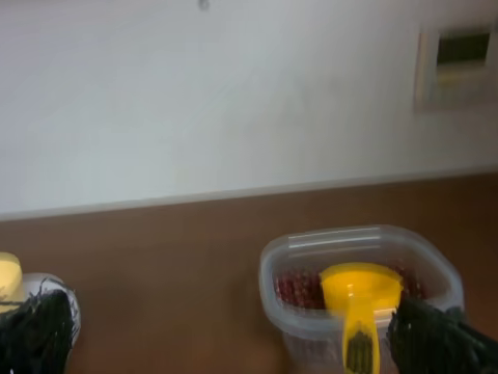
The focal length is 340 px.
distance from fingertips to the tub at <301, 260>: 26 centimetres.
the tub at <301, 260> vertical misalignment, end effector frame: 14 centimetres down.
